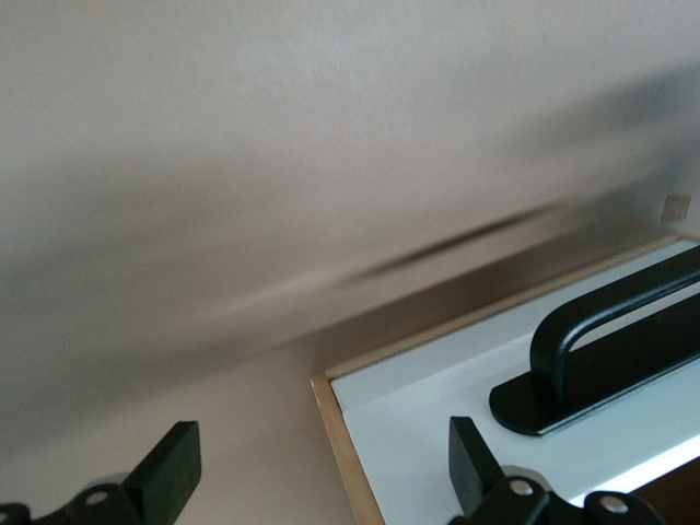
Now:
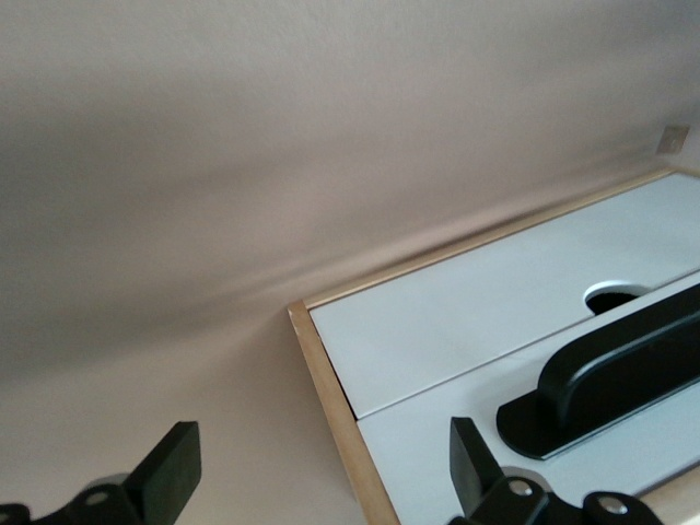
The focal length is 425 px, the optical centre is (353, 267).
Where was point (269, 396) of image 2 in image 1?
[292, 466]
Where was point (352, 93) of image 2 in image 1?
[365, 185]
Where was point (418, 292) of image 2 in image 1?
[433, 362]
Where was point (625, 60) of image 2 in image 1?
[616, 142]
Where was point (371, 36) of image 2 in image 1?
[380, 137]
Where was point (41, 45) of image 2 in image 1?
[106, 163]
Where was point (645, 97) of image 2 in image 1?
[641, 172]
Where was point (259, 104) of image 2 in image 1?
[283, 198]
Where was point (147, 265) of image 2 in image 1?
[182, 341]
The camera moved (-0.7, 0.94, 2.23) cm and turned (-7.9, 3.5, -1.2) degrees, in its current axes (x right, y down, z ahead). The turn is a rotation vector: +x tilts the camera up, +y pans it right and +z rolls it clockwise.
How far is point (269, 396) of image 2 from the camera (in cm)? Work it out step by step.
In image 1: (292, 466)
Lens distortion: small
With the camera's turn undone = (292, 466) rotated by (7.9, -3.5, 1.2) degrees = (266, 399)
Shift in x = 266 - 269 = -3 px, too small to triangulate
Estimated depth ≈ 33.0 cm
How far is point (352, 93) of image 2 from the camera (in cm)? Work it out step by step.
In image 1: (365, 185)
Lens distortion: small
With the camera's turn undone = (365, 185) rotated by (7.9, -3.5, 1.2) degrees = (341, 122)
Shift in y = 122 - 93 = 29 px
Pixels from centre = 122 - 267 = -145 px
Depth = (focal length · move down - pixels from centre · move ahead) / shift = (425 · 0.94 - (-145) · 2.23) / 29 = (399.5 - (-323.35)) / 29 = 722.85 / 29 = 24.9 cm
